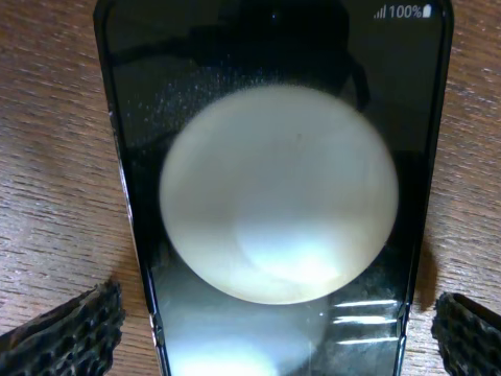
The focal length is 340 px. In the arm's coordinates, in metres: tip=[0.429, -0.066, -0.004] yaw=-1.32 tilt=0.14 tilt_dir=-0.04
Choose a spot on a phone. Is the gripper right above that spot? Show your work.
Phone: at (191, 50)
Going straight down, the gripper lands at: (282, 306)
Offset right in the picture: about -0.021 m
Offset up in the picture: about 0.067 m
Picture right, in the arm's axes = (cos(yaw), sin(yaw)) = (cos(-1.32), sin(-1.32)) = (0.248, -0.969)
Picture up, in the arm's axes = (-sin(yaw), cos(yaw)) = (0.969, 0.248)
Move = offset right * picture right + offset up * picture up = -0.021 * (0.248, -0.969) + 0.067 * (0.969, 0.248) = (0.060, 0.037) m
New position = tip + move = (0.429, -0.066) + (0.060, 0.037) = (0.489, -0.029) m
Distance to move = sqrt(0.060^2 + 0.037^2) = 0.070 m
Lined up (within 0.02 m)? 0.070 >= 0.02, so no
